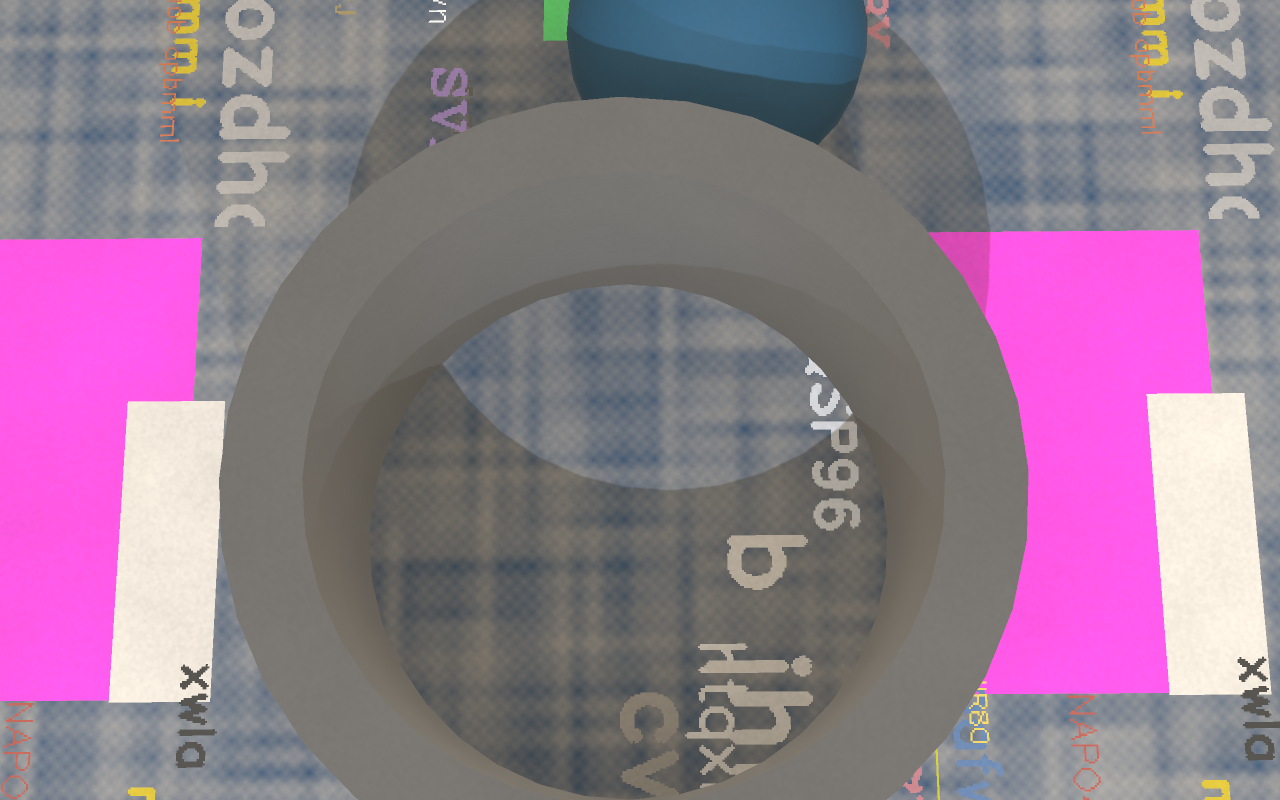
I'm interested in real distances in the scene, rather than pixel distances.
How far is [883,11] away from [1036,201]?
0.039 metres

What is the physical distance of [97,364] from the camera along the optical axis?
0.812ft

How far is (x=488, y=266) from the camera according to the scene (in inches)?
8.83

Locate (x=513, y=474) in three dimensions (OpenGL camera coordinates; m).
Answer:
(-0.019, -0.011, -0.243)

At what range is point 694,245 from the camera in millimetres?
227

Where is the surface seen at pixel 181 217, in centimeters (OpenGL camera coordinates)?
(-7.0, 2.8, -25.3)

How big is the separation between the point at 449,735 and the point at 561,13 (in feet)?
0.372

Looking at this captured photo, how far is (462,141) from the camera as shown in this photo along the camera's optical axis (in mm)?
204

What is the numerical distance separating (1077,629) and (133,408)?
0.143m

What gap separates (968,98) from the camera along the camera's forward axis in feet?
0.841

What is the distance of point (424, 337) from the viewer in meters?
0.230

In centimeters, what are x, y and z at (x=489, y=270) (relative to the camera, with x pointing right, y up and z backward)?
(-2.1, 1.8, -22.6)

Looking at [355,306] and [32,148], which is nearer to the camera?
[355,306]

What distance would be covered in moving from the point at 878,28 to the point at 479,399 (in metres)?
0.086

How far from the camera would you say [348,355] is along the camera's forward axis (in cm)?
20.4

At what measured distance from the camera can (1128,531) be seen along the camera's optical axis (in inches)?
9.49

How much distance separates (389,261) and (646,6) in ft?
0.163

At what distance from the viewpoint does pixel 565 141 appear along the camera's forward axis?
20.4 centimetres

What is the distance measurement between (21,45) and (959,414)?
0.160m

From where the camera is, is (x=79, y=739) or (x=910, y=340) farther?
(x=79, y=739)
